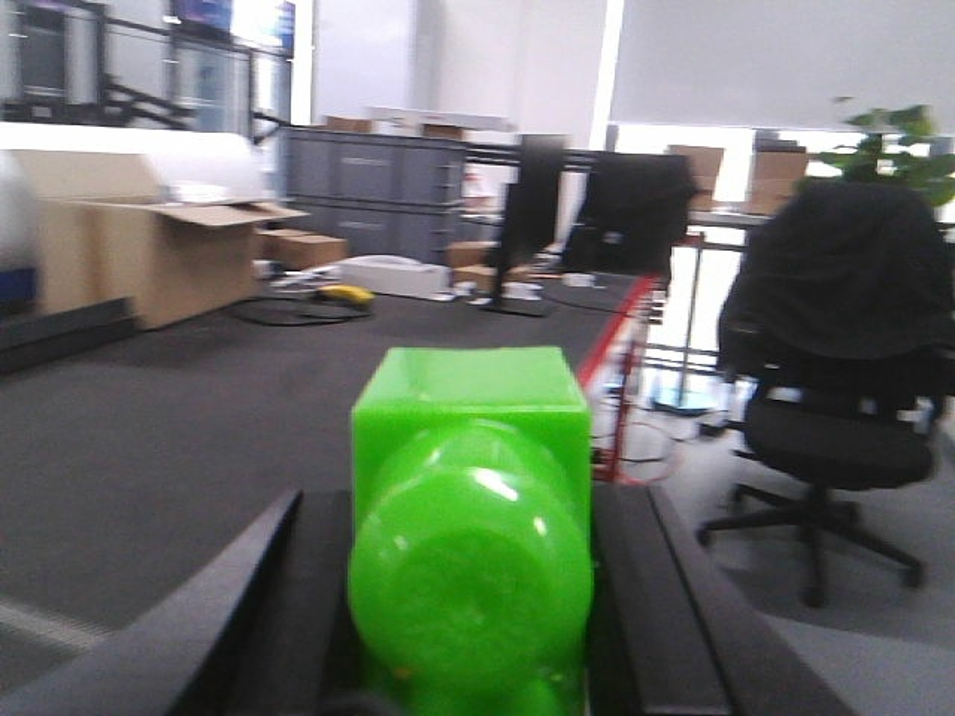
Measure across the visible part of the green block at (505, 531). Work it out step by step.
Actual size ≈ 3.0 cm
Edges: (352, 531), (590, 531)
Size in pixels = 590 - 352 = 238 px
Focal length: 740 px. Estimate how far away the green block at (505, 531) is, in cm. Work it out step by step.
Depth = focal length * actual size / size in pixels = 740 * 3.0 / 238 = 9.3 cm
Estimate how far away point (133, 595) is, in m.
0.657
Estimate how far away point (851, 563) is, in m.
2.175
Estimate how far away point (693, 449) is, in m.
2.938
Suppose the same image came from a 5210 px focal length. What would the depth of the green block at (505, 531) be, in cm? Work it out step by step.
Depth = focal length * actual size / size in pixels = 5210 * 3.0 / 238 = 65.7 cm
